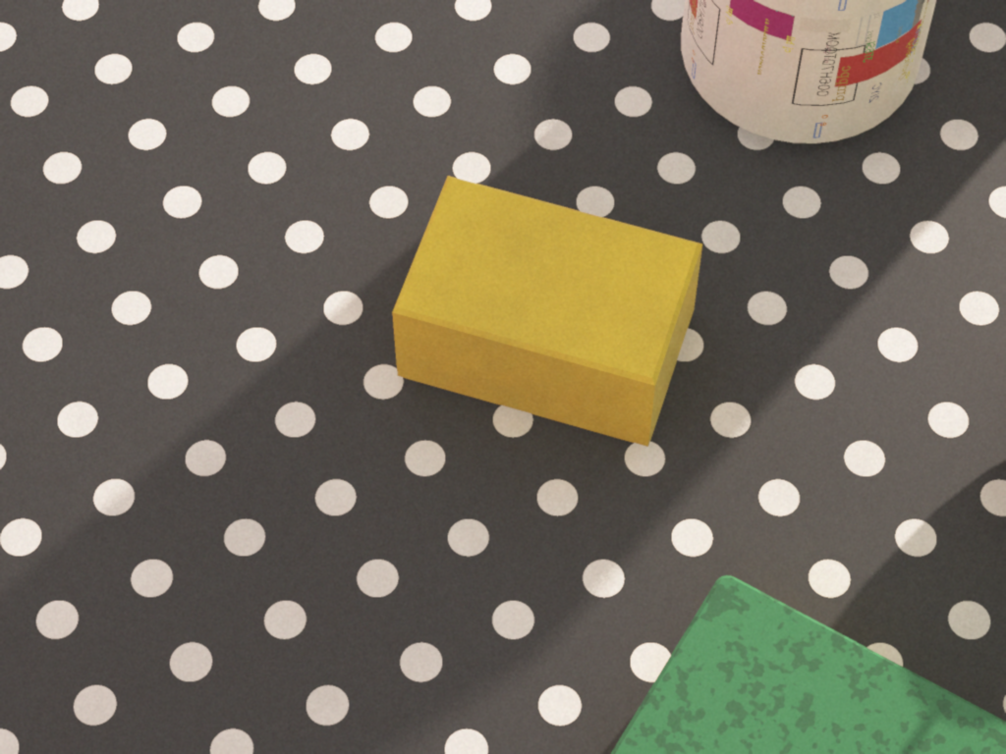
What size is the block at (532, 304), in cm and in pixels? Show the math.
Actual span ≈ 6.9 cm
Edge pixels: (410, 270), (680, 346)
Span in pixels = √((680 − 410)² + (346 − 270)²) = 280 px
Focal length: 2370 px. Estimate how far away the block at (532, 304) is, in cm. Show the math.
Depth = focal length × actual span ÷ span in pixels = 2370 × 6.9 ÷ 280 = 58.4 cm
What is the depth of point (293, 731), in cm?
55.8
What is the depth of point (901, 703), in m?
0.532
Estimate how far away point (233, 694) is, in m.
0.562
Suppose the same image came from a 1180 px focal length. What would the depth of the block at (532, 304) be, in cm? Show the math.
Depth = focal length × actual span ÷ span in pixels = 1180 × 6.9 ÷ 280 = 29.1 cm
